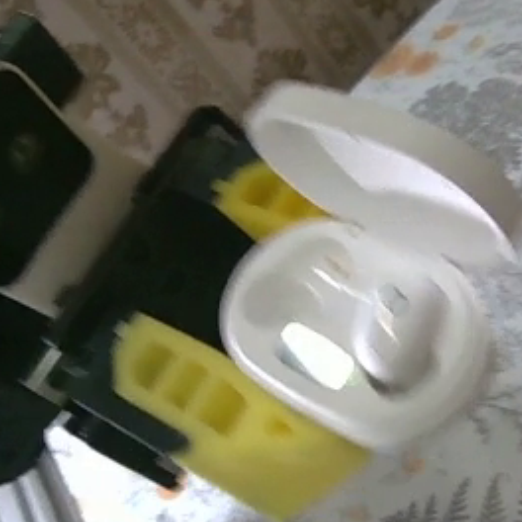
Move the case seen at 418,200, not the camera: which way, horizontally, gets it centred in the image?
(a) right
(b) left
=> (b)
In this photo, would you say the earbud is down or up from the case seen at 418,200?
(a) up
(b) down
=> (b)
